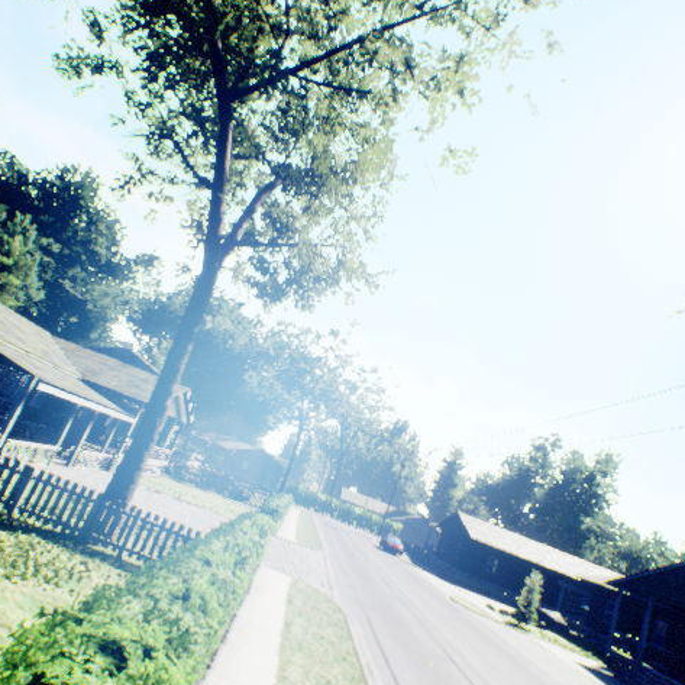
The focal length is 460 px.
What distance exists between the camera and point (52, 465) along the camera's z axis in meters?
21.2

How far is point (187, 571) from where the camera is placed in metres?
6.35

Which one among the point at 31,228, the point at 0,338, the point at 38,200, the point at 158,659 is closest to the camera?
the point at 158,659

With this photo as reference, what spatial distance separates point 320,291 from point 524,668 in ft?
53.5

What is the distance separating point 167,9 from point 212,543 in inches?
593

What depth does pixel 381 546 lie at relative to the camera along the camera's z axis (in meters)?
51.6

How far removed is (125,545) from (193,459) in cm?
4574

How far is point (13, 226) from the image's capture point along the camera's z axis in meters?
51.9

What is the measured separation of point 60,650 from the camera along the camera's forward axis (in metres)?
3.20

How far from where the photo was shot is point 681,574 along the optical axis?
2322 cm

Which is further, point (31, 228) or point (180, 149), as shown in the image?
point (31, 228)

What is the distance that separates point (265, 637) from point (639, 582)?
25.9m

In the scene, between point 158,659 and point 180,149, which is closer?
point 158,659

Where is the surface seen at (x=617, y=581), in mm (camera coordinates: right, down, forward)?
(16432, 14368, 26446)

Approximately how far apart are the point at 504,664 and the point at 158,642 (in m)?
17.1

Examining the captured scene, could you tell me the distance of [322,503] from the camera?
74709 mm

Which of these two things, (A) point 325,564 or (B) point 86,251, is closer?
(A) point 325,564

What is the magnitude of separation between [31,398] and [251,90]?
69.4 ft

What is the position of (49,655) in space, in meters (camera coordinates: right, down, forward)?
(-1.98, 2.12, 2.91)

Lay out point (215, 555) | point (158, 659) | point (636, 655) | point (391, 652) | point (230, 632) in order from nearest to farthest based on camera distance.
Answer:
point (158, 659) → point (215, 555) → point (230, 632) → point (391, 652) → point (636, 655)

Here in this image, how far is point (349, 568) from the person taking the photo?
24.7 meters

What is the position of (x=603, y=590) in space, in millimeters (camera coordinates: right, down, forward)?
(20580, 19678, 34886)

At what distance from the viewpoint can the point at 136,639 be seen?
12.5 feet
